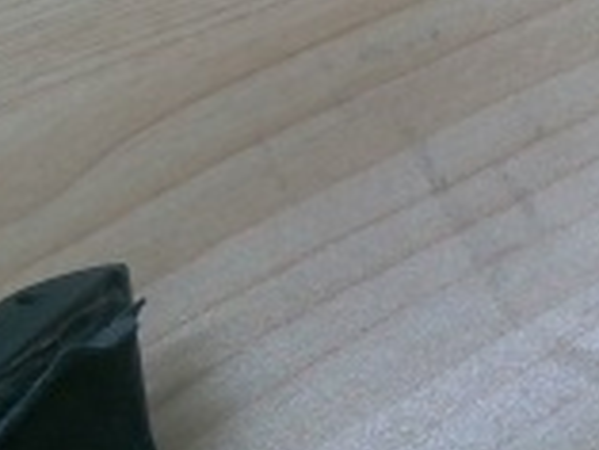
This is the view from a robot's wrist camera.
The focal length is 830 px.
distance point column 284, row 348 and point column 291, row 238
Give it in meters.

Best guess: 0.015 m.

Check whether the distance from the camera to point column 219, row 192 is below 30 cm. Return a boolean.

True

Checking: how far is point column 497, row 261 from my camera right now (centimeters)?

10.6 cm or so.

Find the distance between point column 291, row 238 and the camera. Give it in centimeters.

It's roughly 11.3 cm from the lens.

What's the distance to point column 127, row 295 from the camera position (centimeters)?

8.9 cm from the camera.

